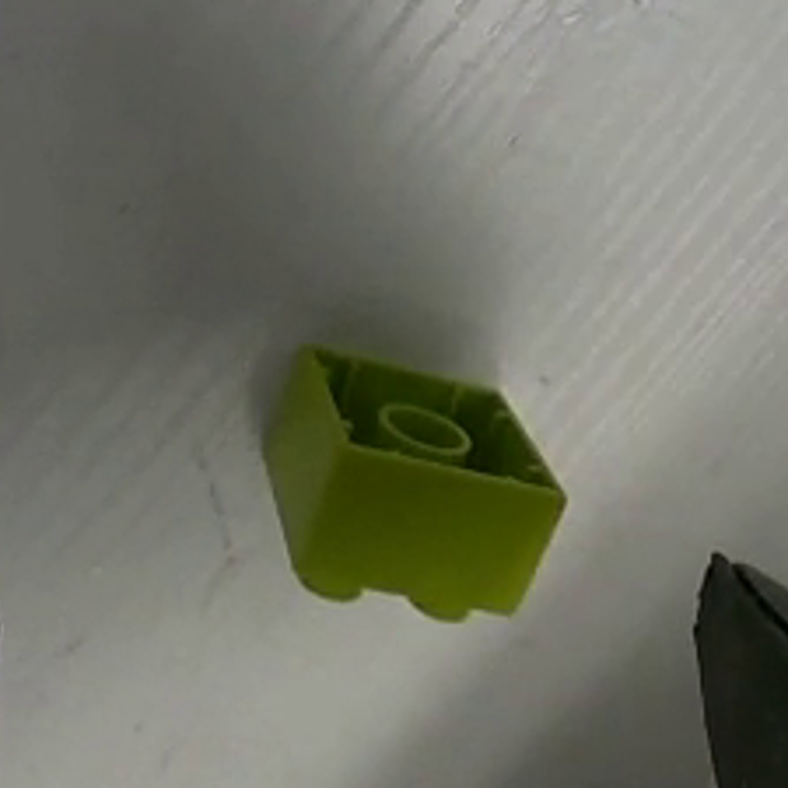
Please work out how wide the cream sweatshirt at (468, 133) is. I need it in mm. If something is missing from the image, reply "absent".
absent
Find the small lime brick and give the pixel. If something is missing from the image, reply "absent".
(415, 488)
